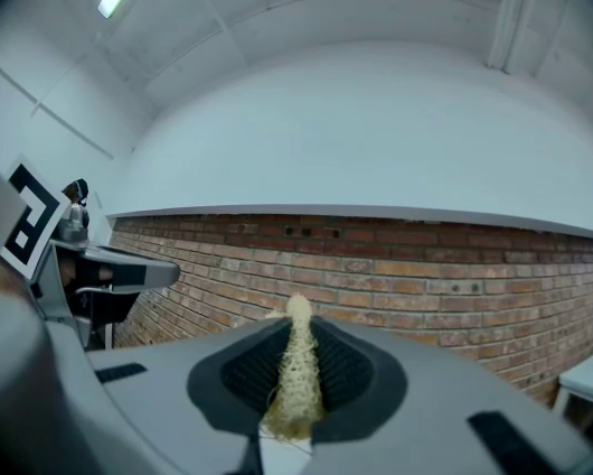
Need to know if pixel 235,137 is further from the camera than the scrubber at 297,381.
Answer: Yep.
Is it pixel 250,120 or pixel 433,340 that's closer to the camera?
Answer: Pixel 433,340 is in front.
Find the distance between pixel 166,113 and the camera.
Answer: The camera is 60.5 in from pixel 166,113.
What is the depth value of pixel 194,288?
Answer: 30.0 in, roughly.
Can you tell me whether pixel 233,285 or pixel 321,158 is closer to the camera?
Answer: Pixel 321,158 is nearer.
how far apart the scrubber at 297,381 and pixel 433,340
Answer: Somewhere around 24.3 in.
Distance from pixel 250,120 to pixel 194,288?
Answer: Roughly 36.8 in in a straight line.
